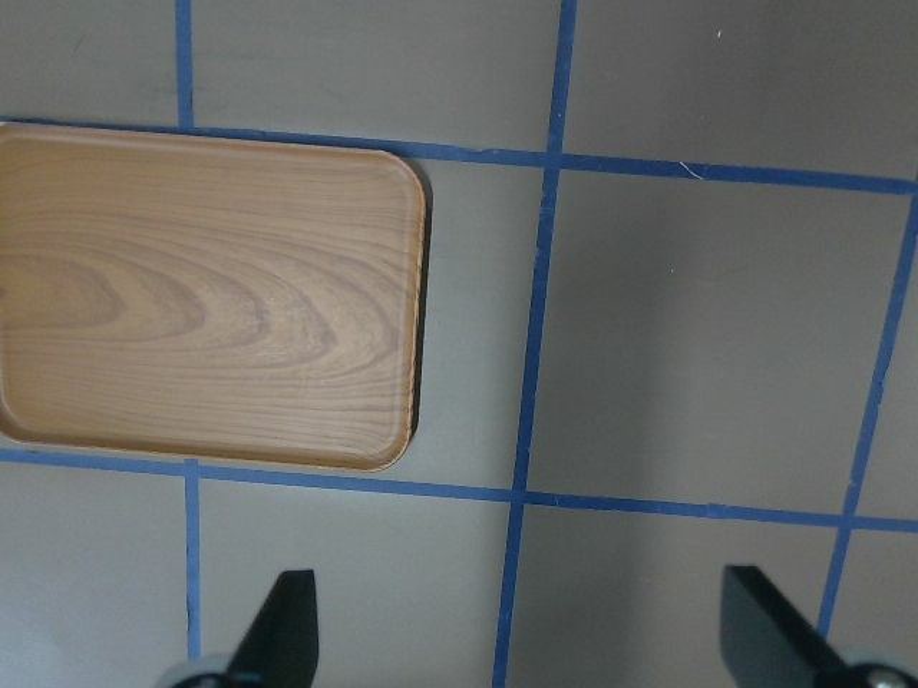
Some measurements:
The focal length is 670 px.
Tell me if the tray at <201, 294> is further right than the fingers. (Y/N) N
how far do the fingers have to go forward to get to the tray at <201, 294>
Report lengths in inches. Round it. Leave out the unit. 12
